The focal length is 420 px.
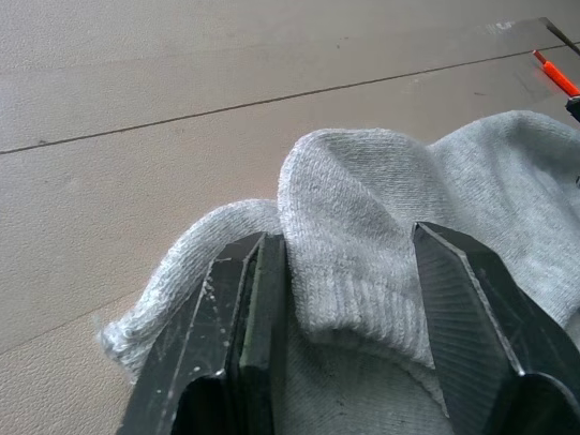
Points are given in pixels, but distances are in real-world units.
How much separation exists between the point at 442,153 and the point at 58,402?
0.133m

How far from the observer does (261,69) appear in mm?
163

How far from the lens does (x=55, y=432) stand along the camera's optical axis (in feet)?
0.272

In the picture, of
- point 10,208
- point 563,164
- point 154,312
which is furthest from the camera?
point 563,164

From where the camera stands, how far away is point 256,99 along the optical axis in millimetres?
155

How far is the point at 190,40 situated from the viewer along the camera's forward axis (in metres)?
0.156

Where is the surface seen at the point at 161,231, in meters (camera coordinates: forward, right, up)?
(0.114, -0.035, -0.004)

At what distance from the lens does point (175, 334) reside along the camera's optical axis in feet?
0.210

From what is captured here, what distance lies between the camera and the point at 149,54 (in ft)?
0.475

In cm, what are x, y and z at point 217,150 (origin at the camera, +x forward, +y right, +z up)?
(13.5, -2.3, 2.1)

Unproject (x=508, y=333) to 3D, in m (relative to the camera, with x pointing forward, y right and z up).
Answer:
(0.060, 0.032, -0.017)

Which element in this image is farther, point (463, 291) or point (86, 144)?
point (86, 144)

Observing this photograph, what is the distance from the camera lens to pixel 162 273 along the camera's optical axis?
0.277 feet

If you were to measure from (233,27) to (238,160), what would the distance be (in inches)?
2.60

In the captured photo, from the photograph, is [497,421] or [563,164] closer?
[497,421]

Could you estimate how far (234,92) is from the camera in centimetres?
15.1

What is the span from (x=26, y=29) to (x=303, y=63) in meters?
0.098

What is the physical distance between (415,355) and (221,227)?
52 mm

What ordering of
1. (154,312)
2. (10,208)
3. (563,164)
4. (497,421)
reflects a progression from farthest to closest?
(563,164) > (10,208) > (154,312) > (497,421)

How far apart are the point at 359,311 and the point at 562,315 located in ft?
0.274

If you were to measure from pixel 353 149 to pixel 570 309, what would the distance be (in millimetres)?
89

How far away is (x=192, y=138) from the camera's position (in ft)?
0.438
